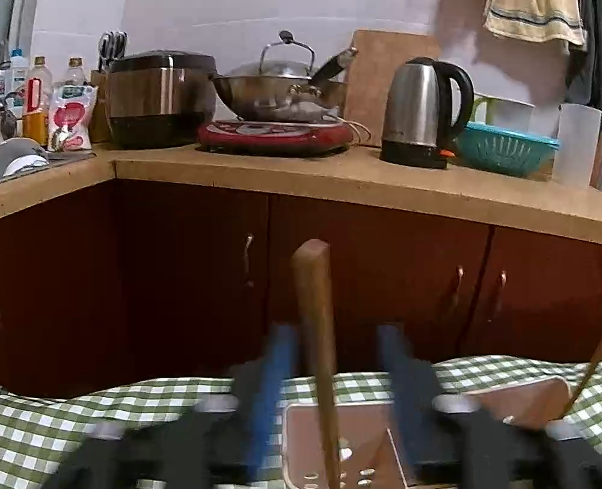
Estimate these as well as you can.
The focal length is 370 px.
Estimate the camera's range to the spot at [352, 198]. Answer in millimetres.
roughly 567 mm
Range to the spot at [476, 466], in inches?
roughly 2.1 in
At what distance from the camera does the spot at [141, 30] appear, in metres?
roughly 1.180 m
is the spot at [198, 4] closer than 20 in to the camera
no
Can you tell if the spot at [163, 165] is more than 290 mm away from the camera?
yes
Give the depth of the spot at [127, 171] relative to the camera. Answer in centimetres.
roughly 68.6 cm
